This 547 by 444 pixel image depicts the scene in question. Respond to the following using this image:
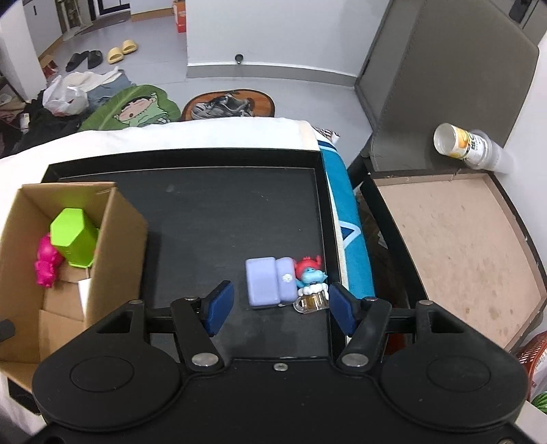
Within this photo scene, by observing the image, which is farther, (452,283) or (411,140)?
(411,140)

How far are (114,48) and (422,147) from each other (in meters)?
1.877

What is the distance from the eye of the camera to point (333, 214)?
0.908 ft

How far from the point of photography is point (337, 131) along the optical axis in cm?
110.8

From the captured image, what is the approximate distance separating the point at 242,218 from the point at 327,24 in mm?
1185

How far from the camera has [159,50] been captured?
4.050ft

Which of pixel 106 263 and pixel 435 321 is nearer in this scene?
pixel 435 321

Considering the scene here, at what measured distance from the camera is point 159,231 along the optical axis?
278 mm

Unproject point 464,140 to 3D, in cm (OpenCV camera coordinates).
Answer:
(34.6, -16.2, 36.9)

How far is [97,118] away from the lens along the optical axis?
92.7cm

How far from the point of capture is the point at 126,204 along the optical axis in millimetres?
203

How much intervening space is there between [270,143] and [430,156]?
0.344 metres

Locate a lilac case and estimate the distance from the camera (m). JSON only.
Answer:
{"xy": [270, 282], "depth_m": 0.227}

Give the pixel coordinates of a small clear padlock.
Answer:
(309, 303)

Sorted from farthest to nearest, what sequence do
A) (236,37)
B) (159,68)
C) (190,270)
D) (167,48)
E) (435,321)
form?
(167,48), (159,68), (236,37), (190,270), (435,321)

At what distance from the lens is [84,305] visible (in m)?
0.201

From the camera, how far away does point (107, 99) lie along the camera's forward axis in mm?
984

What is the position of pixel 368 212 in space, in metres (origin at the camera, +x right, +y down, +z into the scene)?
(0.139, -0.023, 0.384)

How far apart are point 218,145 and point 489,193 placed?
0.596 meters
